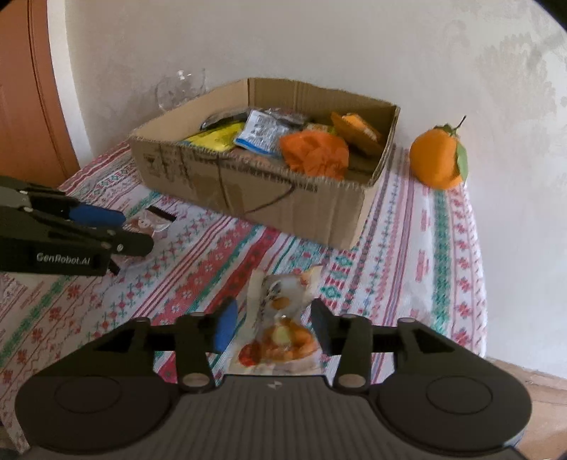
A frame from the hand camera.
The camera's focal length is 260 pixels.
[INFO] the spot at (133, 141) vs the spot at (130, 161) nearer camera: The spot at (133, 141)
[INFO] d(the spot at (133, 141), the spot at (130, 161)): 11.9 centimeters
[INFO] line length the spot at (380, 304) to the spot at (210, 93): 34.2 centimeters
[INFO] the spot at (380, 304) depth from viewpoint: 18.7 centimeters
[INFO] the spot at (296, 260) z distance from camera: 21.8 centimeters
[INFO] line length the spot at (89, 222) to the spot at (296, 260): 17.9 centimeters
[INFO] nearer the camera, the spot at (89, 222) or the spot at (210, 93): The spot at (89, 222)
